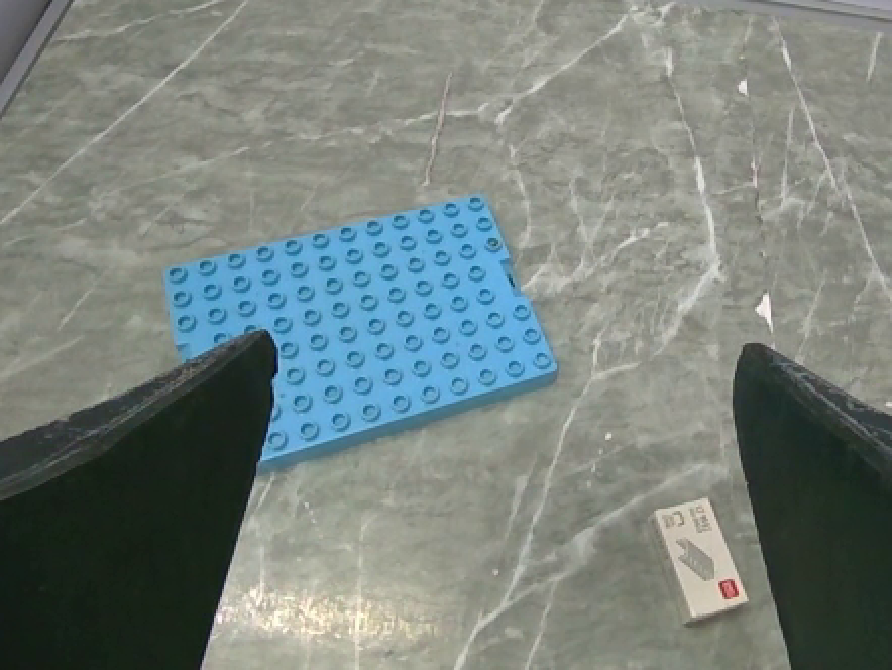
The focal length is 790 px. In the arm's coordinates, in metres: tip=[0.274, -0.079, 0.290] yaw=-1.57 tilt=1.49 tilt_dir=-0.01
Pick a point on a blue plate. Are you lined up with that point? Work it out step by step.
Blue plate: pixel (366, 319)
Spot straight below the gripper: (436, 628)
Offset right in the image: about -0.054 m
Offset up in the image: about 0.153 m
Image right, in the arm's axes = (cos(yaw), sin(yaw)) = (cos(-1.57), sin(-1.57)) = (0.001, -1.000)
Image up, in the arm's axes = (-sin(yaw), cos(yaw)) = (1.000, 0.001)
Move = offset right * image right + offset up * image up = -0.054 * (0.001, -1.000) + 0.153 * (1.000, 0.001) = (0.153, 0.054) m
Target = tip + move = (0.274, -0.079) + (0.153, 0.054) = (0.427, -0.025) m
Distance to move = sqrt(0.153^2 + 0.054^2) = 0.162 m
Lined up (within 0.02 m)? 0.162 >= 0.02, so no
